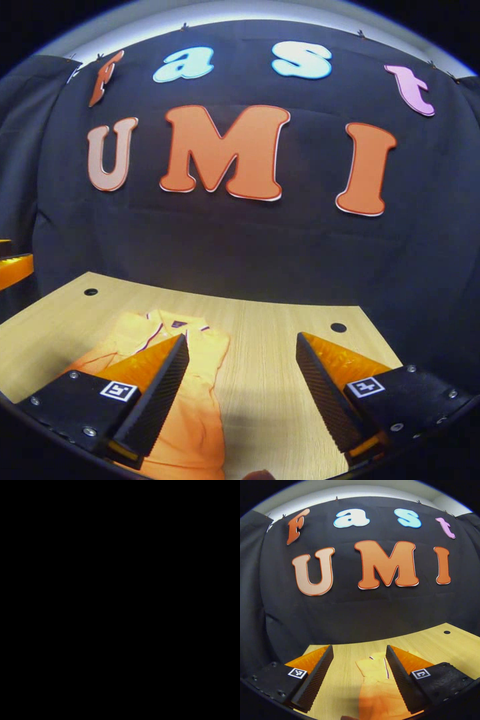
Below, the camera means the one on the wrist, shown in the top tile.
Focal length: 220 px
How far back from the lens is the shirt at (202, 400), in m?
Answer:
0.268 m.
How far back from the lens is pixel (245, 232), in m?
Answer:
0.625 m.
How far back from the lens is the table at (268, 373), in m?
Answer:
0.359 m.
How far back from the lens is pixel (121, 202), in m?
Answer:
0.648 m.
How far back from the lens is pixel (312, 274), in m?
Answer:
0.643 m.
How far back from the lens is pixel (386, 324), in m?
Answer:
0.652 m.
